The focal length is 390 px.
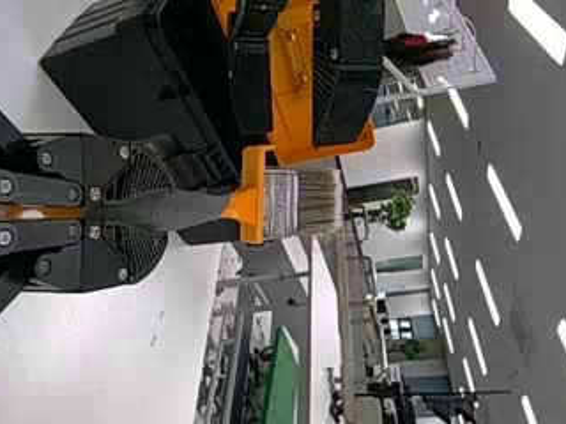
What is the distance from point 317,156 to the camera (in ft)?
2.290

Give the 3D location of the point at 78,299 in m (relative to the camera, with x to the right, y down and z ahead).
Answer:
(-0.212, 0.091, 0.402)

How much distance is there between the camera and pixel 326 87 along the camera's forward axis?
18.7 cm

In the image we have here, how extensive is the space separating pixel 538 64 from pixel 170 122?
14.606 ft

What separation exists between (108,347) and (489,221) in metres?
6.655

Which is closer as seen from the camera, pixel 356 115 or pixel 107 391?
pixel 356 115

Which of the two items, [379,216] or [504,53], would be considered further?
[379,216]

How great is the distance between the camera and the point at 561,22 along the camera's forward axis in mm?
3197

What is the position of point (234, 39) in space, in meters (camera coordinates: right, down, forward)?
(-0.038, -0.135, 0.299)

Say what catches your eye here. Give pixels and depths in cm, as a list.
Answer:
- paintbrush [280, 205]: 26.3 cm

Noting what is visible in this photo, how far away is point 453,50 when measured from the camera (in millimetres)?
1206

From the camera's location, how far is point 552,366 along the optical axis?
444.0cm

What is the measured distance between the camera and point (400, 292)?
1066.5 cm

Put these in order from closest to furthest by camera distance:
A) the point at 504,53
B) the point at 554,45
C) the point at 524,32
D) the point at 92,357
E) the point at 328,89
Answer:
1. the point at 328,89
2. the point at 92,357
3. the point at 554,45
4. the point at 524,32
5. the point at 504,53

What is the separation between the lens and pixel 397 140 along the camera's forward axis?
9.248 m

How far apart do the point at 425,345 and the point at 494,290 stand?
17.673ft

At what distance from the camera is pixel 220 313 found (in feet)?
7.068

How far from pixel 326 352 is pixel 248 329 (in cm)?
128.8
